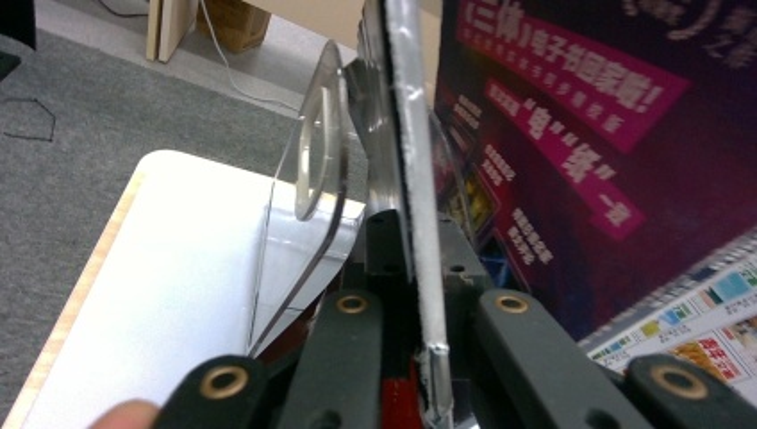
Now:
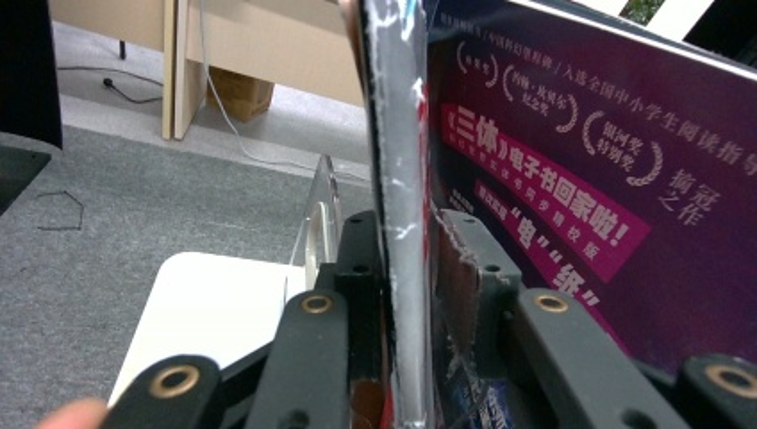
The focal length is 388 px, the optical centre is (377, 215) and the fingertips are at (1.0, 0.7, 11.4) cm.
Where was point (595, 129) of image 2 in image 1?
out of view
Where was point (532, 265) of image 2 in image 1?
[542, 155]
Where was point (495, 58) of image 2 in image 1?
out of view
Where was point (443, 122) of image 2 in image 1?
[459, 15]
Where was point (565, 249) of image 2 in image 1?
[581, 129]
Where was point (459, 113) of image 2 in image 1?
[480, 1]
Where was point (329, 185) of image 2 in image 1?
[333, 72]
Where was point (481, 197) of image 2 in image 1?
[491, 97]
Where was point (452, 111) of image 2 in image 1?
[471, 1]
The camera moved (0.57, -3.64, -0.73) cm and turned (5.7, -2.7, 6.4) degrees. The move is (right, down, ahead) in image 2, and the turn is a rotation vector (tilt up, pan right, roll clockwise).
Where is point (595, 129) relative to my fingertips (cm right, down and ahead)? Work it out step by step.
In image 1: out of view, so can't triangulate
Depth by eye ~ 12.0 cm
Right of the camera = (x - centre x) * depth / focal length = (595 - 377) * 12.0 / 388 = 6.7 cm
Down from the camera = (y - centre y) * depth / focal length = (129 - 215) * 12.0 / 388 = -2.7 cm
Offset = (right, down, depth) - fingertips = (6.7, -2.7, 12.0) - (1.0, 0.7, 11.4) = (5.7, -3.4, 0.6) cm
Would the fingertips close on that exact spot? no
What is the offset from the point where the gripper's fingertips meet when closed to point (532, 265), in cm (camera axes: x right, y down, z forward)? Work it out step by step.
In image 1: (542, 155)
Lens distortion: small
With the camera's turn undone = (542, 155) rotated by (-5.7, 2.7, -6.4) degrees = (556, 174)
Disparity in y = 174 - 265 = -91 px
Pixels from centre = 174 - 215 = -41 px
Depth = (focal length * move down - pixels from centre * move ahead) / disparity = (388 * (-3.64) - (-41) * (-0.73)) / (-91) = (-1412.32 - 29.93) / (-91) = -1442.25 / (-91) = 15.8 cm
Right of the camera = (x - centre x) * depth / focal length = (532 - 377) * 15.8 / 388 = 6.3 cm
Down from the camera = (y - centre y) * depth / focal length = (265 - 215) * 15.8 / 388 = 2.0 cm
Offset = (right, down, depth) - fingertips = (6.3, 2.0, 15.8) - (1.0, 0.7, 11.4) = (5.3, 1.3, 4.4) cm
Would the fingertips close on that exact spot? no
